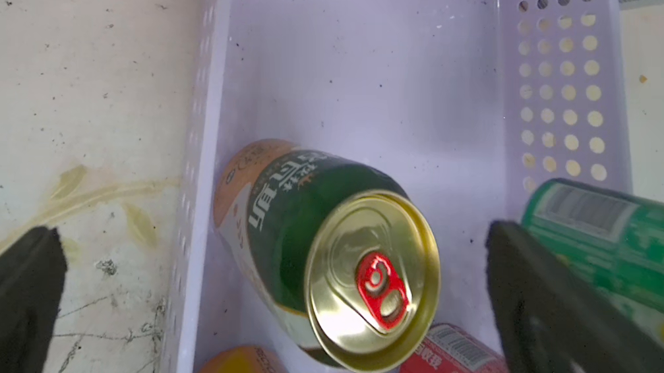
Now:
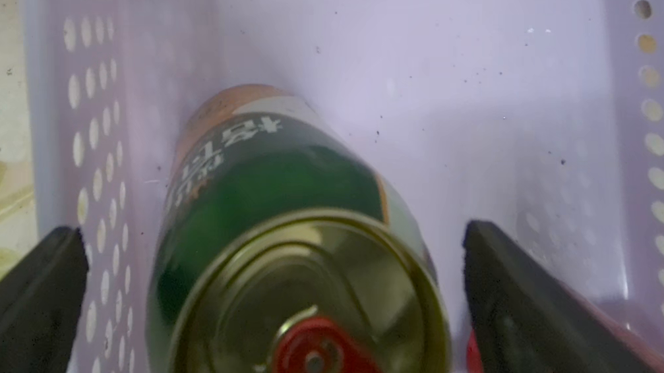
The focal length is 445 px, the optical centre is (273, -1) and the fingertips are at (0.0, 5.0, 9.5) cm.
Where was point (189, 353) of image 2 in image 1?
[318, 259]
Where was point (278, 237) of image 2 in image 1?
[364, 203]
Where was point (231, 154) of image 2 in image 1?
[322, 163]
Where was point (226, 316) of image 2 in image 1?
[334, 242]
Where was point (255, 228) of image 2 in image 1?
[358, 194]
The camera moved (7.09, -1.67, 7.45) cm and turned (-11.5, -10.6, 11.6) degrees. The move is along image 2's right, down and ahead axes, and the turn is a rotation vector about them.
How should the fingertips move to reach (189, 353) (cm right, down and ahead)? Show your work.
Same point in image 1: (318, 259)
Lens distortion: small
Without the rotation = (318, 259) rotated by (11.5, 10.6, -11.6) degrees = (437, 138)
Disparity in x = 437 - 189 = 248 px
Pixels from centre = 437 - 273 = 164 px
Depth = (focal length * move right - pixels from centre * move ahead) / disparity = (445 * 7.09 - 164 * 7.45) / 248 = (3155.05 - 1221.8) / 248 = 1933.25 / 248 = 7.8 cm
Right of the camera ≈ -1.5 cm
Down from the camera ≈ 5.9 cm
Offset = (right, down, depth) - fingertips = (-1.5, 5.9, 7.8) - (0.0, 5.0, 9.5) = (-1.5, 0.9, -1.7) cm
Between the fingers? yes
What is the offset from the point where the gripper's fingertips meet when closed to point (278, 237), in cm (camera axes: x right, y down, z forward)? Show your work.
Same point in image 1: (364, 203)
Lens distortion: small
Without the rotation = (364, 203) rotated by (11.5, 10.6, -11.6) degrees = (476, 82)
Disparity in x = 476 - 278 = 198 px
Pixels from centre = 476 - 273 = 203 px
Depth = (focal length * move right - pixels from centre * move ahead) / disparity = (445 * 7.09 - 203 * 7.45) / 198 = (3155.05 - 1512.35) / 198 = 1642.7 / 198 = 8.3 cm
Right of the camera ≈ 0.1 cm
Down from the camera ≈ 4.2 cm
Offset = (right, down, depth) - fingertips = (0.1, 4.2, 8.3) - (0.0, 5.0, 9.5) = (0.1, -0.8, -1.2) cm
Between the fingers? maybe
